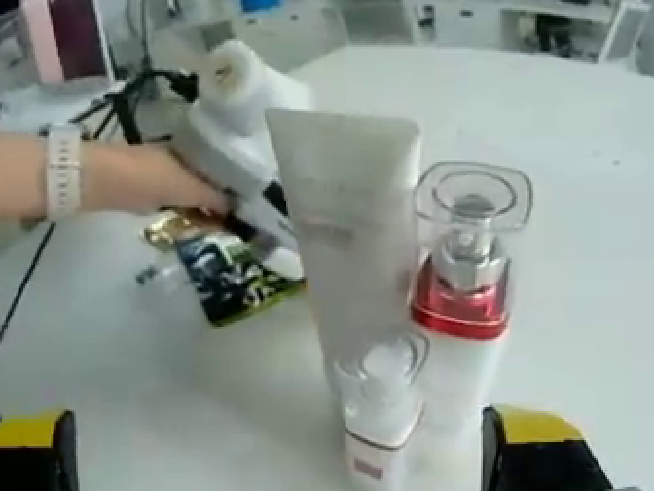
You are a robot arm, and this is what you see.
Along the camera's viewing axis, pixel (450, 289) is 0.14 m out.
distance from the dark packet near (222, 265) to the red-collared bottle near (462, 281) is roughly 0.28 m
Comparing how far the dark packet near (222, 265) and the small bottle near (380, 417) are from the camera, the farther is the dark packet.
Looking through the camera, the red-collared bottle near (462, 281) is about 0.13 m away.
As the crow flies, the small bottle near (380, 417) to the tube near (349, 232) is 0.07 m.
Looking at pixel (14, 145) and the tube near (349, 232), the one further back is pixel (14, 145).
